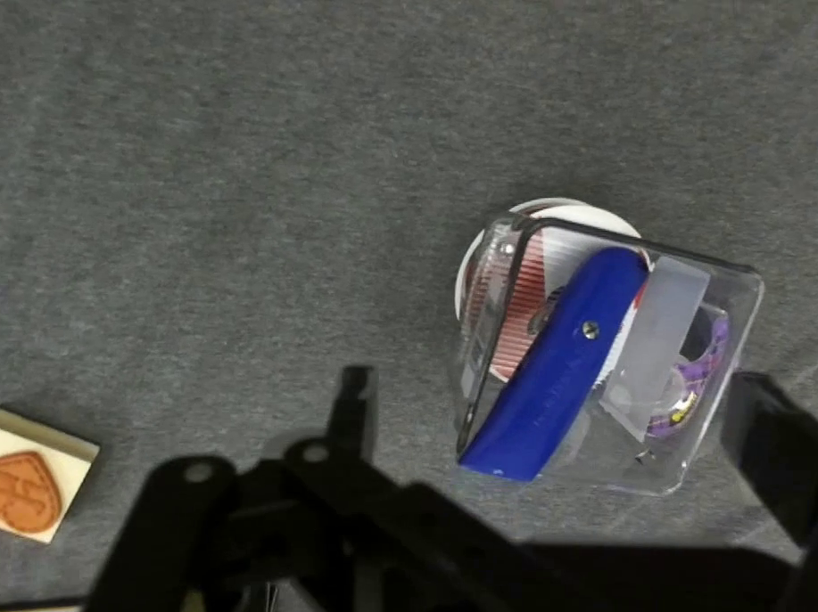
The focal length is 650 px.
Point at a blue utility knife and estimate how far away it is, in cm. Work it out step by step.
Position in the image: (556, 366)
Opposite edges: (496, 475), (629, 249)
Size in pixels = sqrt((629 - 496)^2 + (475 - 249)^2) = 262 px
Actual size: about 10.8 cm
Distance from the camera = focal length * actual size / size in pixels = 650 * 10.8 / 262 = 26.8 cm
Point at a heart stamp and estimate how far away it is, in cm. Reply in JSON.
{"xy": [18, 485], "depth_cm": 30.9}
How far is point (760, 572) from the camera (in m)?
0.091
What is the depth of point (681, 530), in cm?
42.5
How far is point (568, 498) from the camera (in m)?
0.400
